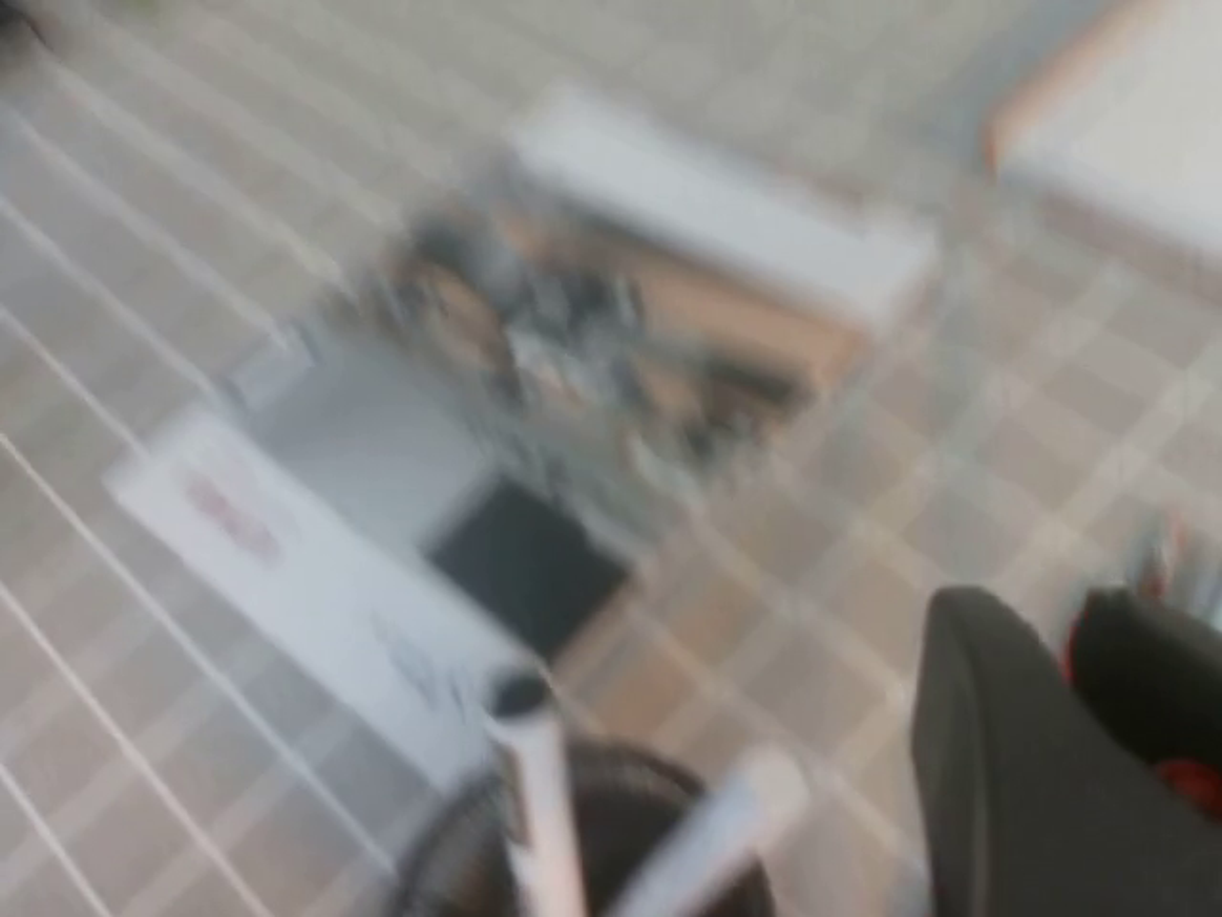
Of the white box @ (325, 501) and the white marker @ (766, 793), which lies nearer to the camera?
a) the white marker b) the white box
a
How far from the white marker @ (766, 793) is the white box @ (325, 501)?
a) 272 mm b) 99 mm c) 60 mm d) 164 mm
a
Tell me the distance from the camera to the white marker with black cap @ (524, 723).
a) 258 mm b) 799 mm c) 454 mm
a
